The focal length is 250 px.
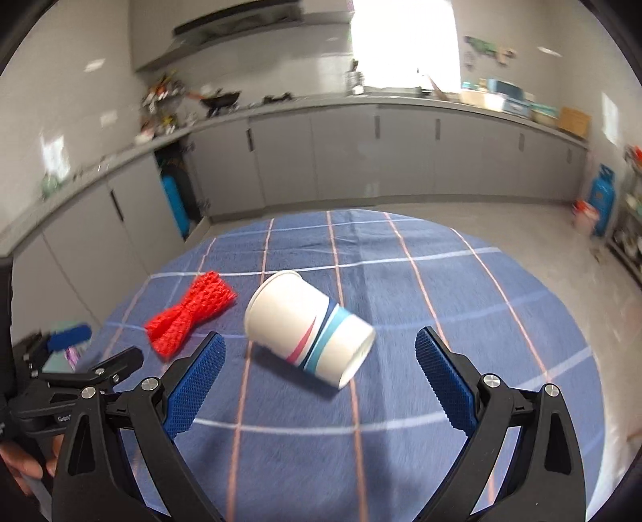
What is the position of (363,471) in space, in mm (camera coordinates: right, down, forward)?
(31, 138, 120)

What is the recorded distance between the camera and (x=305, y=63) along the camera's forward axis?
150.5 centimetres

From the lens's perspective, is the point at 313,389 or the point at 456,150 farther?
the point at 456,150

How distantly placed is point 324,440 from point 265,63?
2.234m

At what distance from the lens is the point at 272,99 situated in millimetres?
1443

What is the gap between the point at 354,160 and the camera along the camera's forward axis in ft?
4.961

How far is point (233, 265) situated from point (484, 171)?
77.35 inches

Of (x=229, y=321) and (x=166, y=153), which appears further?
(x=166, y=153)

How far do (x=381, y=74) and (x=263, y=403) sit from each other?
7.356 ft

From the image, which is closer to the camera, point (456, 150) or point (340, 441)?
point (340, 441)

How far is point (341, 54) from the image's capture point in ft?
4.780

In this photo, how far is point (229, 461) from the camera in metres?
0.130

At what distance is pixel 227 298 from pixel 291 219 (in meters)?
0.181

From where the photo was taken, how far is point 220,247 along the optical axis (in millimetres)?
341

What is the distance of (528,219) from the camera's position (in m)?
1.436

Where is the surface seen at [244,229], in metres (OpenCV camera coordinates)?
(-0.115, -0.054, 0.379)

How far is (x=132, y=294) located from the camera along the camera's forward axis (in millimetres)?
274

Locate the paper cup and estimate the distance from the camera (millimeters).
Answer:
(306, 329), 165 millimeters
